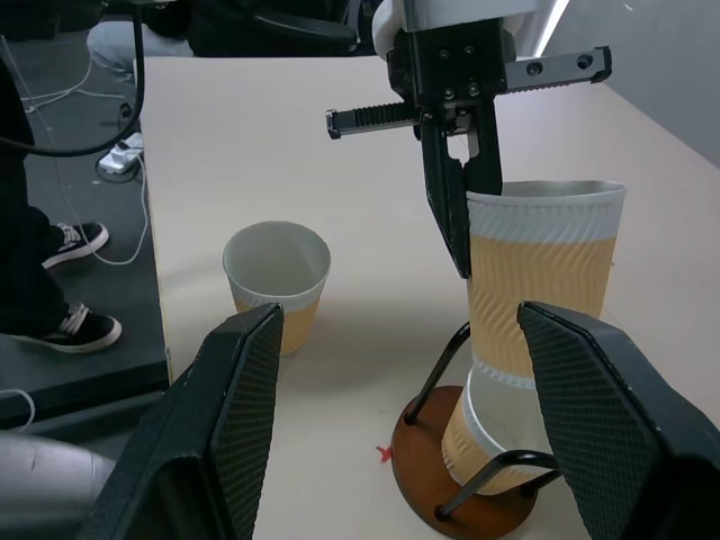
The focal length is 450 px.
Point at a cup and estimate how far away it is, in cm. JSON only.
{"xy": [276, 261], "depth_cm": 33.5}
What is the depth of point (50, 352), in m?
1.096
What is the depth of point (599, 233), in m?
0.175
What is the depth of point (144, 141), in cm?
50.3
